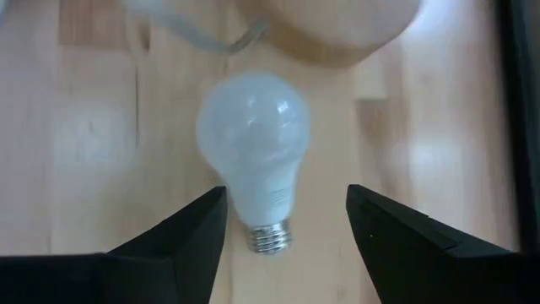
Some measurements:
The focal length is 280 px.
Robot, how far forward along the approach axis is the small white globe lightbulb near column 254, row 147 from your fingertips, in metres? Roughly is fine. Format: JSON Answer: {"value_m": 0.03}
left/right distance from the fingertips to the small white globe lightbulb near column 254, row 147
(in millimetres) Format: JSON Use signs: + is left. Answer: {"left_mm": 17}
